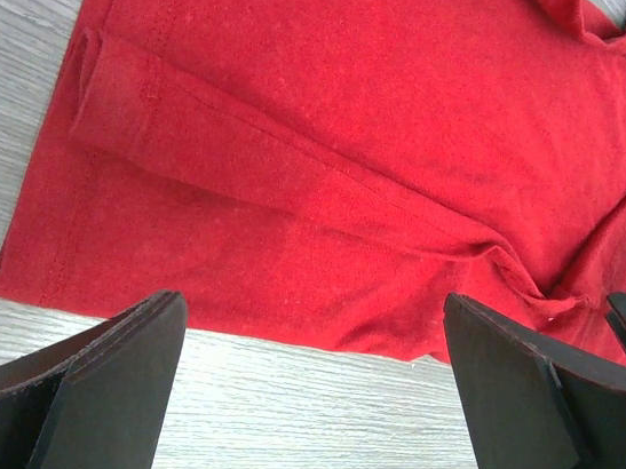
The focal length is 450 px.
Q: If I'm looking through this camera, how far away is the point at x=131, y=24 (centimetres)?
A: 18.8 cm.
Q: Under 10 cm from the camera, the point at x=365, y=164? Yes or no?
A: No.
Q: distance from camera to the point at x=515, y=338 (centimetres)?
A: 9.8 cm.
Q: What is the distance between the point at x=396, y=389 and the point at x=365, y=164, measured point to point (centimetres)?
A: 16.1 cm.
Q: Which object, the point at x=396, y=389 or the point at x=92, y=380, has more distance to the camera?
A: The point at x=396, y=389.
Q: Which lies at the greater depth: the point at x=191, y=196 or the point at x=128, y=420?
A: The point at x=191, y=196.
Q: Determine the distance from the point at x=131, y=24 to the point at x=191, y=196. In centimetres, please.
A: 7.5 cm.
